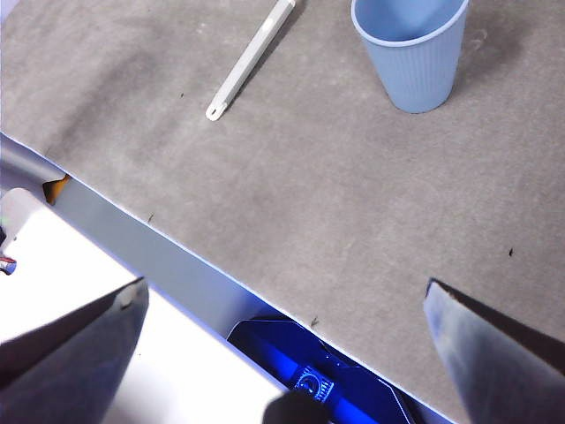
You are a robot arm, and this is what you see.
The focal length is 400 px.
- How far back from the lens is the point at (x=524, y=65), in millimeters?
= 350
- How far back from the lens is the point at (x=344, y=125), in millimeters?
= 395
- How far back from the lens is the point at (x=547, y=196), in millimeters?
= 309
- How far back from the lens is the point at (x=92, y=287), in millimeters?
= 434
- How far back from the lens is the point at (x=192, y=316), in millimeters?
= 386
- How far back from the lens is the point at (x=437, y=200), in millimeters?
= 338
